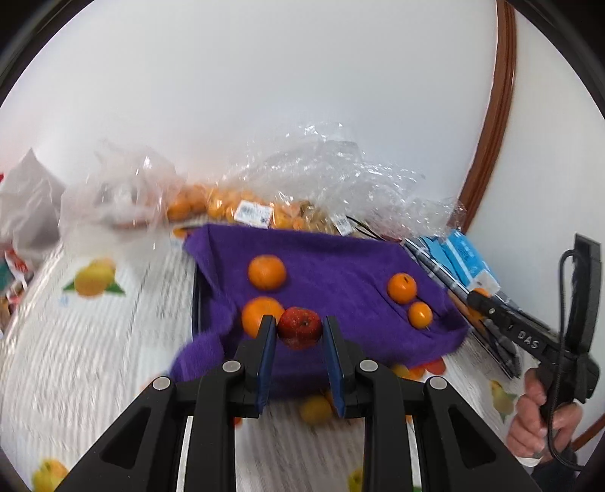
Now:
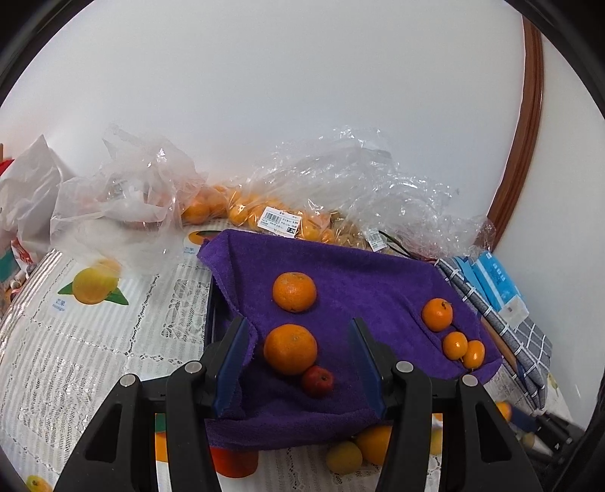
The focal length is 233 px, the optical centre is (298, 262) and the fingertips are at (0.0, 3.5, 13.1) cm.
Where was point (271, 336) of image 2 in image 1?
[246, 308]
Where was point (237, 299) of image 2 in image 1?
[219, 283]
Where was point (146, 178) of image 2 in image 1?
[134, 183]
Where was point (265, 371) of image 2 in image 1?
[242, 336]
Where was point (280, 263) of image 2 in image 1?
[255, 250]
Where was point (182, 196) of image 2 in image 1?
[166, 196]
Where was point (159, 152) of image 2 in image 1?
[144, 159]
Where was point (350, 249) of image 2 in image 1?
[319, 234]
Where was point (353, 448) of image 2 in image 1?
[323, 401]
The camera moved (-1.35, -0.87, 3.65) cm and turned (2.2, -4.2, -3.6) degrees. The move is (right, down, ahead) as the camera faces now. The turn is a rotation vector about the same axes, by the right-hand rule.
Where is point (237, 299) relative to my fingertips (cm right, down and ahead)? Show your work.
In image 1: (219, 283)
Lens distortion: too large to triangulate
Estimated depth ≈ 20.6 cm
Right of the camera ≈ -5.6 cm
Down from the camera ≈ 3.4 cm
Offset = (right, down, depth) - fingertips = (-5.6, 3.4, 20.6) - (0.0, 3.5, 13.1) = (-5.6, -0.1, 7.5) cm
Would closing now pinch that exact spot? no
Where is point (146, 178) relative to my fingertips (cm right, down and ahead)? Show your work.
In image 1: (134, 183)
Lens distortion: too large to triangulate
Estimated depth ≈ 17.2 cm
Right of the camera ≈ -14.2 cm
Down from the camera ≈ -7.9 cm
Offset = (right, down, depth) - fingertips = (-14.2, -7.9, 17.2) - (0.0, 3.5, 13.1) = (-14.2, -11.4, 4.1) cm
Would closing now pinch that exact spot? no
